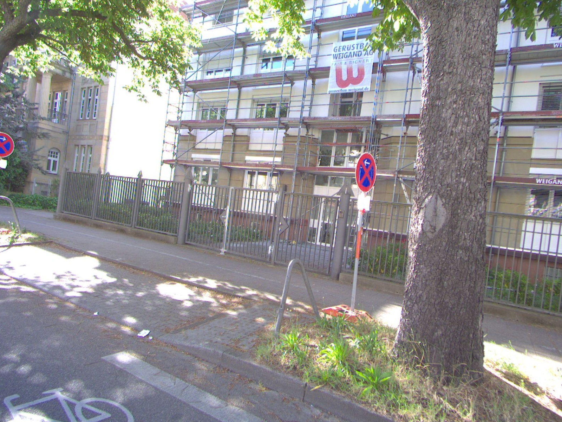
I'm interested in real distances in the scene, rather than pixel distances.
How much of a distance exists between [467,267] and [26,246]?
9775 mm

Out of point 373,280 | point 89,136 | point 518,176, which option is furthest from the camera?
point 89,136

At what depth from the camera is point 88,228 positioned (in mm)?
13358

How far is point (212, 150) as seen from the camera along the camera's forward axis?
18.8 metres

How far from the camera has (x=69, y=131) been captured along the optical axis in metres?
26.5

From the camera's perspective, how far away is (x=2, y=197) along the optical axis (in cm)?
1954

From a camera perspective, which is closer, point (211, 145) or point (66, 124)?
point (211, 145)

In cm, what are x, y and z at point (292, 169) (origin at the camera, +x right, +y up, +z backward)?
(50, 171, -1488)

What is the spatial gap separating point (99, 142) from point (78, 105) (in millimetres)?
4149

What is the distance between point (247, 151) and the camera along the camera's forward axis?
17.6 m

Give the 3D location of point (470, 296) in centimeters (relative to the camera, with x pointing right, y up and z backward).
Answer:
(172, -75, -307)

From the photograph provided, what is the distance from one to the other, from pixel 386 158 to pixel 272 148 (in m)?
5.67

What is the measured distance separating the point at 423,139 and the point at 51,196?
84.8ft

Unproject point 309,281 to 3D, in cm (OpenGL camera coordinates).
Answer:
(67, -156, -790)

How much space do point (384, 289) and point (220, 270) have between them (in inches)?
148

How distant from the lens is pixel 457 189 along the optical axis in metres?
3.11

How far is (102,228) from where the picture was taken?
43.9ft

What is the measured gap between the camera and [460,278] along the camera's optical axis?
3080 mm

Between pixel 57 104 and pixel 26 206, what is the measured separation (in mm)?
13825

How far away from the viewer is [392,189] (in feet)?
44.7

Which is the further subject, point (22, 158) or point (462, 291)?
point (22, 158)

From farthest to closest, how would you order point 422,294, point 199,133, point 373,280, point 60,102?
point 60,102 > point 199,133 > point 373,280 > point 422,294

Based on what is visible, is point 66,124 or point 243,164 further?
point 66,124
